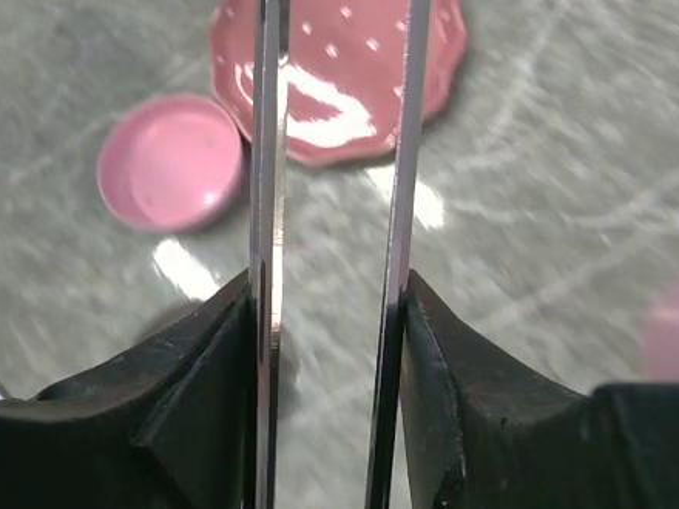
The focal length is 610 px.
(1) left or right of the gripper, the shallow round pink lid at (170, 170)? Tell me briefly.
Solution: Left, as far as I can tell.
(2) how far away is the shallow round pink lid at (170, 170) from the camera in this shot
Round it. Tell me briefly.
Solution: Depth: 0.47 metres.
